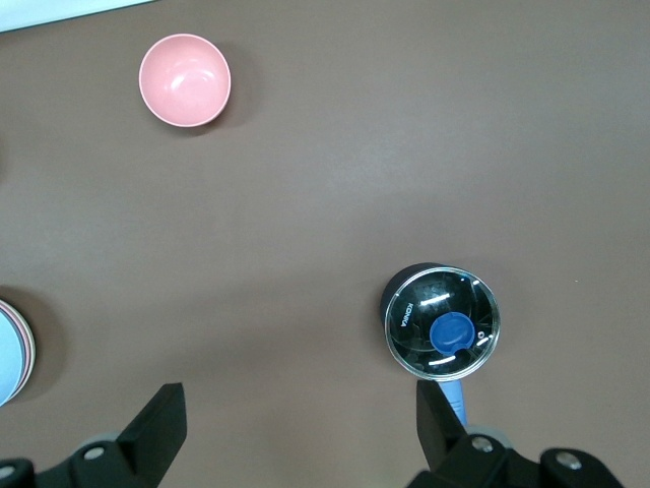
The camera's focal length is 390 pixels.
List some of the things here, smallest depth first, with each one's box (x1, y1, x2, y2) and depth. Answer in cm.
1. blue pot with lid: [380, 262, 501, 424], 54.0 cm
2. light blue plate: [0, 313, 25, 406], 61.6 cm
3. pink bowl: [139, 34, 231, 127], 62.0 cm

